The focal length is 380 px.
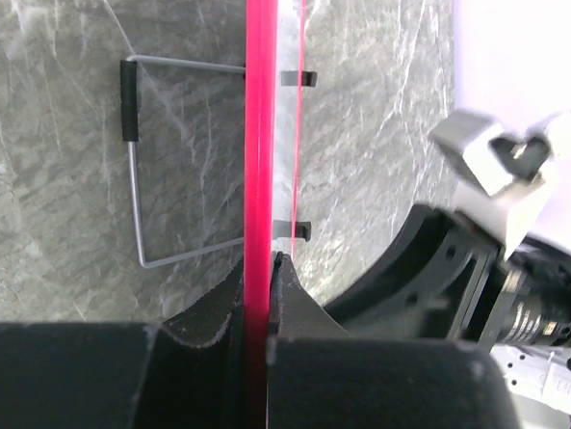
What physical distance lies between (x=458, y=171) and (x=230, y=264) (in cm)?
21.5

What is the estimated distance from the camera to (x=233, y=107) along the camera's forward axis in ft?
1.051

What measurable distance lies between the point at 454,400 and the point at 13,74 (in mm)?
262

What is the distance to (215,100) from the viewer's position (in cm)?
30.6

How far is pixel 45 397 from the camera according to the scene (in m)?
0.031

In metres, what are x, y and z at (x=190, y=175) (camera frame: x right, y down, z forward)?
(-0.077, -0.031, 0.303)

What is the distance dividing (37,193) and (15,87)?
62mm

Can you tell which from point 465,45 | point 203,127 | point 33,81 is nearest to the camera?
point 33,81

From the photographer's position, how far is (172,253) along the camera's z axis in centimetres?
30.5

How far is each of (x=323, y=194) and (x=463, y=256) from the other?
24.9 centimetres

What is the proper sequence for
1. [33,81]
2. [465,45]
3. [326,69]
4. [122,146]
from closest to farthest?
[33,81]
[122,146]
[326,69]
[465,45]

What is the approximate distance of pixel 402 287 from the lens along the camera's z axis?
213 mm

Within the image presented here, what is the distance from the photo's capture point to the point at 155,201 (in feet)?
0.937

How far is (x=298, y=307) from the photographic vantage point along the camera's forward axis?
0.299 ft

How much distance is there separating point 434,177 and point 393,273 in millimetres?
466

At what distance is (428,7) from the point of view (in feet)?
1.710

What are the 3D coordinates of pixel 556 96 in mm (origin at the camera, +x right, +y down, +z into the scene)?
(424, -184, 591)

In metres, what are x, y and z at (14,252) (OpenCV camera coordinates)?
(-0.166, 0.023, 0.226)

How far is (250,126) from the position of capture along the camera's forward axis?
0.267ft

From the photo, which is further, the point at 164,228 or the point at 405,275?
the point at 164,228

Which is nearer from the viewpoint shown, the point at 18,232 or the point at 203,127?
the point at 18,232

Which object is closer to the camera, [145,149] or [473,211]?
[473,211]

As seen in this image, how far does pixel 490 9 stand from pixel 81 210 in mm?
653
